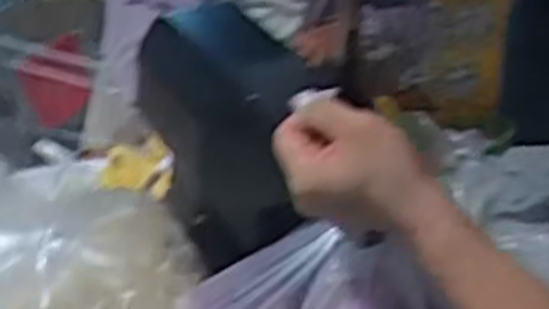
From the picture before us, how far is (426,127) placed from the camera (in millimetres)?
1172

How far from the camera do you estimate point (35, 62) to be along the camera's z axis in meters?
1.767

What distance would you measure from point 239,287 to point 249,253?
0.027 m

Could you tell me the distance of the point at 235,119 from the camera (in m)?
0.790

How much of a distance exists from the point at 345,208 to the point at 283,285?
0.319ft

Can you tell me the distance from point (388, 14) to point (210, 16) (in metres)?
0.452

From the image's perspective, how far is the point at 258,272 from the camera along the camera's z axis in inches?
28.62

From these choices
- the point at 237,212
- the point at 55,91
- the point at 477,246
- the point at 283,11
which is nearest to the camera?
the point at 477,246

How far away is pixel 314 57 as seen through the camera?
50.55 inches

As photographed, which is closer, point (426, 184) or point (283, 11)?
point (426, 184)

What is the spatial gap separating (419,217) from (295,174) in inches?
3.05

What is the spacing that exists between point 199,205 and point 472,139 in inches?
16.63

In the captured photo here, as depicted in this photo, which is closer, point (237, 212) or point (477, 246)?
point (477, 246)

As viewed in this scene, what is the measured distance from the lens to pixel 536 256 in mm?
1029

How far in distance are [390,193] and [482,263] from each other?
0.219 feet

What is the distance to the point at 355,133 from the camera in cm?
59.2

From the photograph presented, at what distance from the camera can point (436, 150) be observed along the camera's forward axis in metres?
1.141

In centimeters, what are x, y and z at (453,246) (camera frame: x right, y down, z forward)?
(10.0, 5.2, 57.7)

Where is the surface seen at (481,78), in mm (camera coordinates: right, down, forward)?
(498, -183, 2552)

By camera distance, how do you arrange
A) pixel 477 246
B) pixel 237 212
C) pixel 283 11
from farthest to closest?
pixel 283 11 → pixel 237 212 → pixel 477 246

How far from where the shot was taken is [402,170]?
1.936ft

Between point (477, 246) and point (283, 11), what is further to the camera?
point (283, 11)

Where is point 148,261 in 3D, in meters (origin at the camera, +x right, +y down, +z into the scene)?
(-0.104, 0.088, 0.811)
